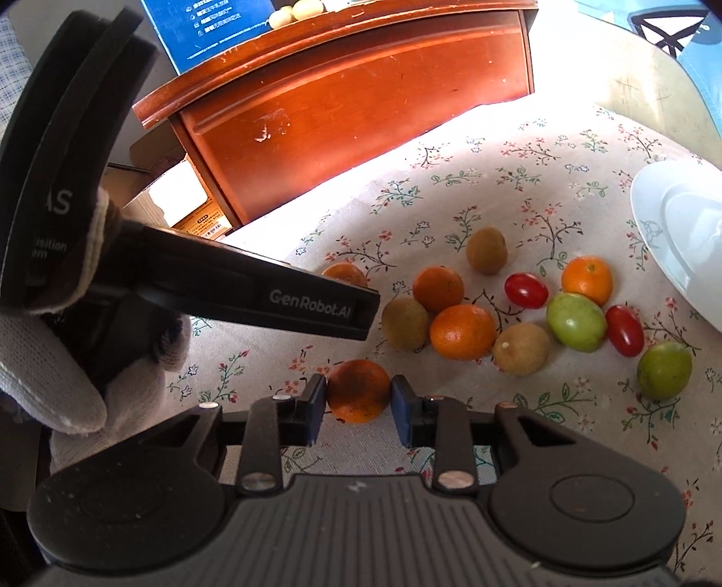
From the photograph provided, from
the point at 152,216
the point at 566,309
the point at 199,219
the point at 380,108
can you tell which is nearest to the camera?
the point at 566,309

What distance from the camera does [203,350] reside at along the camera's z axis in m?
0.23

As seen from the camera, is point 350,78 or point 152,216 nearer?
point 350,78

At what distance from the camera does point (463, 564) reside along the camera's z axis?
0.118ft

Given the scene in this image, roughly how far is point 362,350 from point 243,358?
83 mm

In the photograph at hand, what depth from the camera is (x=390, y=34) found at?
261 mm

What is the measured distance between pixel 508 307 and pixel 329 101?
260mm

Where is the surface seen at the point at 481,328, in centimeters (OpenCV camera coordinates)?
(6.0, 1.2, 15.3)

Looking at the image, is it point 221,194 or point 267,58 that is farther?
point 221,194

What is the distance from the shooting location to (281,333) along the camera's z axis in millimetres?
221

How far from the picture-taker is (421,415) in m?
0.10

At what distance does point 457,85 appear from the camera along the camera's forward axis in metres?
0.33

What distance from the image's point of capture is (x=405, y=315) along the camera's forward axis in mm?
177

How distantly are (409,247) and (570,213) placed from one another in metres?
0.13

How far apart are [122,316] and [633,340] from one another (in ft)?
0.73

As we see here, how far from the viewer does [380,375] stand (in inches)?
5.31

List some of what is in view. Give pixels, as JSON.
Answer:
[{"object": "plate", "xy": [677, 235]}]

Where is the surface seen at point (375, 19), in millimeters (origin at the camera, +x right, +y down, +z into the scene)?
(18, -270, 235)
